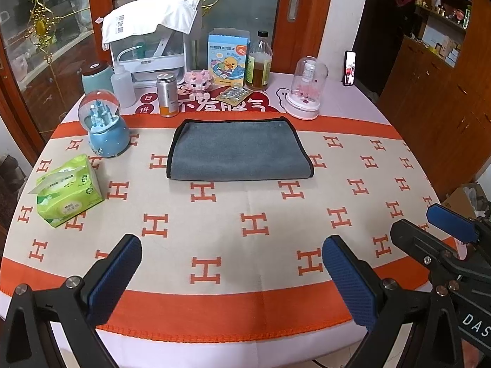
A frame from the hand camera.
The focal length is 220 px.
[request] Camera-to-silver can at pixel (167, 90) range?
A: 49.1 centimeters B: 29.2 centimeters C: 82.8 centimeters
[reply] A
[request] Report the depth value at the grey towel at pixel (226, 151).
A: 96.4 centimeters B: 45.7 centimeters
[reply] B
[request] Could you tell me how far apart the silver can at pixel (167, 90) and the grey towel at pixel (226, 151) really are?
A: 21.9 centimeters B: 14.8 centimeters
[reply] A
